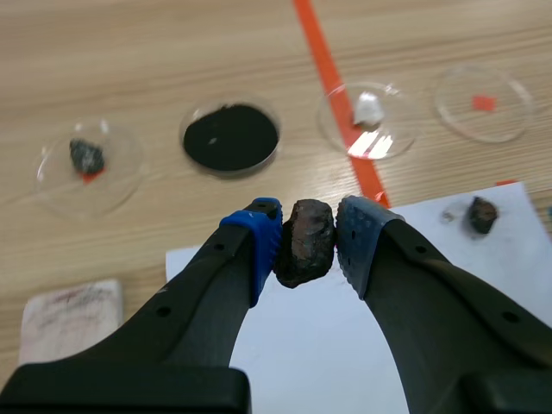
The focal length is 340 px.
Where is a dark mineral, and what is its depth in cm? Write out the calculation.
Location: (304, 241)
Opposite edges: (298, 284), (317, 200)
Span in the image = √((317 - 298)² + (284 - 200)²) = 86 px
Real span ≈ 3.6 cm
Depth = focal length · real span / span in the image = 340 · 3.6 / 86 = 14.2 cm
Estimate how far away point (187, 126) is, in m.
0.30
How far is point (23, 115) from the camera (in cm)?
31.0
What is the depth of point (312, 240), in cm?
13.5
